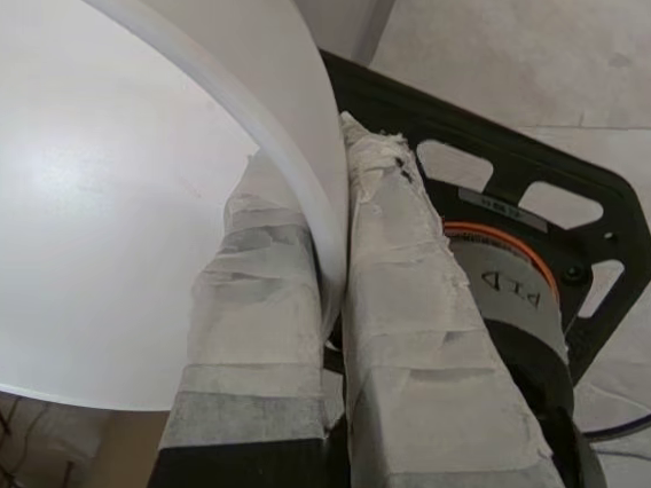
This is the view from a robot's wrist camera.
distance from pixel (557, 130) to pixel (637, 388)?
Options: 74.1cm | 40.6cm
74.1cm
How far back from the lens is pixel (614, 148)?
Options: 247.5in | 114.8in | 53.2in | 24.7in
53.2in
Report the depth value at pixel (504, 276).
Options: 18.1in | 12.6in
12.6in
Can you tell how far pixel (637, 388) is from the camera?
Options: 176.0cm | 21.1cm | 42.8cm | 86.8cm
176.0cm
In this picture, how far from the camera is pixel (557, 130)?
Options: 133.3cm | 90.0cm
133.3cm
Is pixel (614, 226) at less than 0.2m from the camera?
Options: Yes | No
No
